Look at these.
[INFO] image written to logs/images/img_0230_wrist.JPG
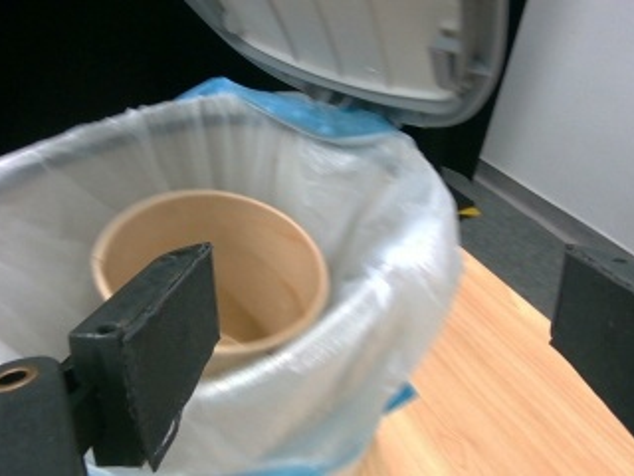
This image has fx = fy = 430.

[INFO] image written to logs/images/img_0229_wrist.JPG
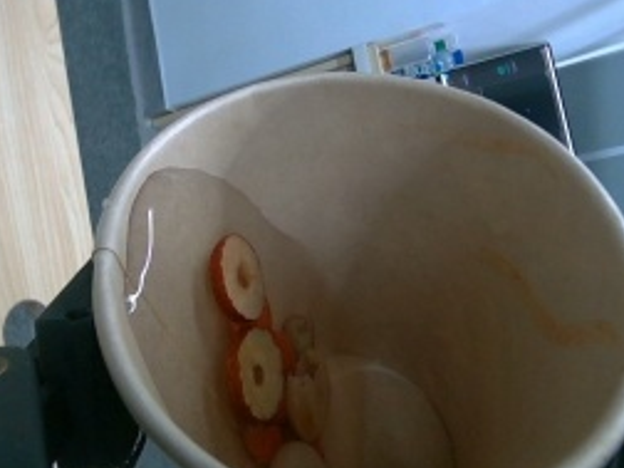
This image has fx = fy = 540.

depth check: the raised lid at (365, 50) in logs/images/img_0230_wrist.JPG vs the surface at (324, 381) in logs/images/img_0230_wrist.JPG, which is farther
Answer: raised lid at (365, 50) in logs/images/img_0230_wrist.JPG
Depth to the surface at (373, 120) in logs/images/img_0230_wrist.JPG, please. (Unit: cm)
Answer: 24.3
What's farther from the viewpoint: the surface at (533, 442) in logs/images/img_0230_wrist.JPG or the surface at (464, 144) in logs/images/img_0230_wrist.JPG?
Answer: surface at (464, 144) in logs/images/img_0230_wrist.JPG
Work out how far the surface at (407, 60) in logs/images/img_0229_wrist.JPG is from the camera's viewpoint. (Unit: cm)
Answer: 147.6
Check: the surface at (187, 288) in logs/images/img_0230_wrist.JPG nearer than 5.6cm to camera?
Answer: no
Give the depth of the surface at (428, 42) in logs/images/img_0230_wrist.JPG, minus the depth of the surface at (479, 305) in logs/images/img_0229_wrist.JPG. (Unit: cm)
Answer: 7.1
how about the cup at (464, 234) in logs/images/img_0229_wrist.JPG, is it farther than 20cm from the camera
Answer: no
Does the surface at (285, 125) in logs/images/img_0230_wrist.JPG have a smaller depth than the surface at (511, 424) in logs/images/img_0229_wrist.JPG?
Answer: no
